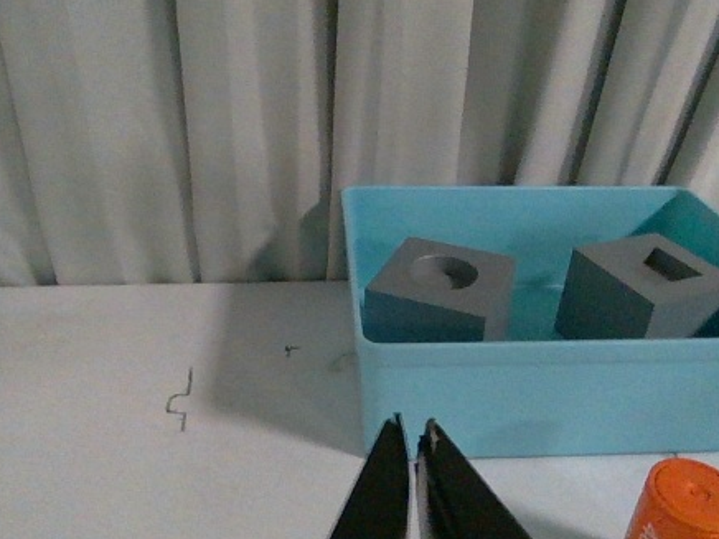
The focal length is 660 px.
The end effector reaches the orange cylinder at pixel (x=691, y=511) with its fingertips after moving sixteen centimetres right, seventeen centimetres down and thirteen centimetres forward.
The straight-line distance between the gripper tips and the box at pixel (x=632, y=416) is thirty-seven centimetres.
